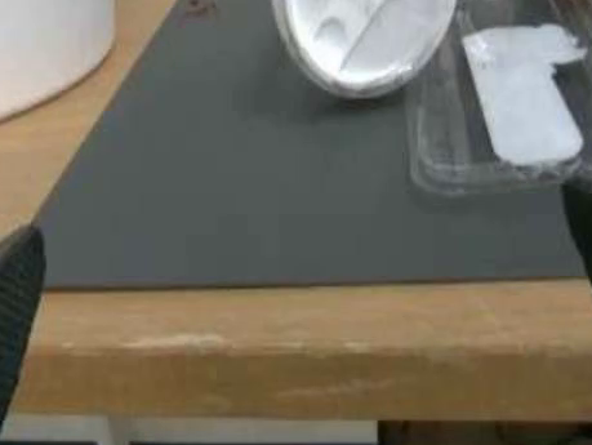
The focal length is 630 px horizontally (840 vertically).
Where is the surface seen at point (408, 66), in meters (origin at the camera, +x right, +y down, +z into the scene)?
(0.053, -0.056, 0.300)

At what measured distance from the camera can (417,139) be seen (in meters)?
0.27

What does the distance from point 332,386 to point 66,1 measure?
0.25 metres

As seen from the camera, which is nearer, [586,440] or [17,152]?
[17,152]

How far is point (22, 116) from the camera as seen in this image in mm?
359

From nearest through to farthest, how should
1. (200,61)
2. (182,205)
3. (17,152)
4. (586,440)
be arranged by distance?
(182,205) → (17,152) → (200,61) → (586,440)

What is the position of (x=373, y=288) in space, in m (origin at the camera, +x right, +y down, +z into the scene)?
(0.025, 0.016, 0.214)

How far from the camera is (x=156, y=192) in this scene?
0.28 m

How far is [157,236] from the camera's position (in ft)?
0.81

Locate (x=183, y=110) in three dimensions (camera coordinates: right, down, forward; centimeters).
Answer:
(-6.1, -4.6, 33.7)

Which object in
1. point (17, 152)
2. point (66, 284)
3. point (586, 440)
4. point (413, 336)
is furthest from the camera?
point (586, 440)

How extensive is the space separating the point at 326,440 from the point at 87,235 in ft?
3.00

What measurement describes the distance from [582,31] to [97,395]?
27.1 centimetres

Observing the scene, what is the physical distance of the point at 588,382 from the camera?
18.8cm

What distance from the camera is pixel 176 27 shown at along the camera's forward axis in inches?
17.76

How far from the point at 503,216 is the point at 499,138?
0.142 ft

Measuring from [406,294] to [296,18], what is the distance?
12.7cm

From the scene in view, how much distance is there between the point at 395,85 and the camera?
306mm

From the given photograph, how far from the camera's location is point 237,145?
0.30 meters

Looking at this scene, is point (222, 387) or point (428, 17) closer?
point (222, 387)

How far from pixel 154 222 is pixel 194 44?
18.3cm

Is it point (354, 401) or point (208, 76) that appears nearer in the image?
point (354, 401)

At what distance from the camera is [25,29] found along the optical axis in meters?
0.34
